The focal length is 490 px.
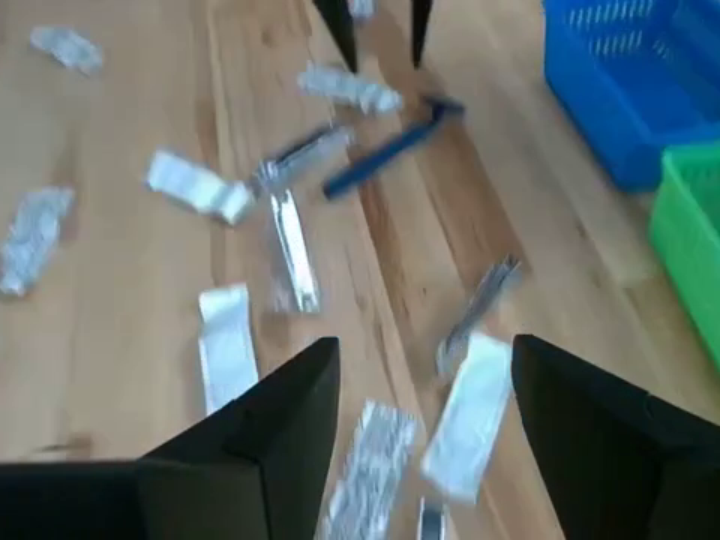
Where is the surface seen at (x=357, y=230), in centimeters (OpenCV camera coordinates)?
(-0.1, -2.5, 30.8)

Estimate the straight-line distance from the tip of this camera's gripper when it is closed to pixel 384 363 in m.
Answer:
0.155

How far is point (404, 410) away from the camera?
246 millimetres

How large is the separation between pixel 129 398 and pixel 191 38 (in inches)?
12.47

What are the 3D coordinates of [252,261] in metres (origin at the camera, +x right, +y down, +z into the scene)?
(-0.065, -0.005, 0.301)

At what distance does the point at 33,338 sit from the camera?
28.3 cm

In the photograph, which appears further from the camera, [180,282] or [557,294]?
[180,282]

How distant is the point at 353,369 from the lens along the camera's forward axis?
0.260m

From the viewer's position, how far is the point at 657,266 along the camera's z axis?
278 mm

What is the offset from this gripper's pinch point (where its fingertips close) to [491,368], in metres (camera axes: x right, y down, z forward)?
(0.053, 0.033, 0.145)

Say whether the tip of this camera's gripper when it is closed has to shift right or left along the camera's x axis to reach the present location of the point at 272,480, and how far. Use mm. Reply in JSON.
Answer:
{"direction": "left", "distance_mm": 28}

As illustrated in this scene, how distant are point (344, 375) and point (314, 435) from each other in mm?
180

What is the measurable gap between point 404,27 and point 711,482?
436 millimetres

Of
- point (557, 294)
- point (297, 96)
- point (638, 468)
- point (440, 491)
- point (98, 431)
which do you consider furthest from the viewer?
point (297, 96)

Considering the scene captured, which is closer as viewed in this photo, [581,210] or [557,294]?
[557,294]

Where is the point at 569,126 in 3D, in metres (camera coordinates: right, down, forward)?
(0.152, -0.104, 0.343)

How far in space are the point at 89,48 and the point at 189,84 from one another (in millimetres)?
104

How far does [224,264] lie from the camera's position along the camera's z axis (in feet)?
0.987

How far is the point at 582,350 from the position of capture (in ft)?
0.838

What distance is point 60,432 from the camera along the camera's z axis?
0.253m

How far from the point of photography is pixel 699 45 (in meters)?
0.327

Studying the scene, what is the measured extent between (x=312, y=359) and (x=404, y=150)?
0.889 ft

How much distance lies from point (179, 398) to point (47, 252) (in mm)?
139

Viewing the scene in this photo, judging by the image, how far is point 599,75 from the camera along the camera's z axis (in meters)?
0.283

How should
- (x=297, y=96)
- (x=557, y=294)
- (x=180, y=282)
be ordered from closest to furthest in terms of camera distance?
1. (x=557, y=294)
2. (x=180, y=282)
3. (x=297, y=96)

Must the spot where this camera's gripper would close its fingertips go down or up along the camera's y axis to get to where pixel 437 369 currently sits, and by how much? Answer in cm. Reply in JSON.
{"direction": "down", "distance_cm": 3.4}
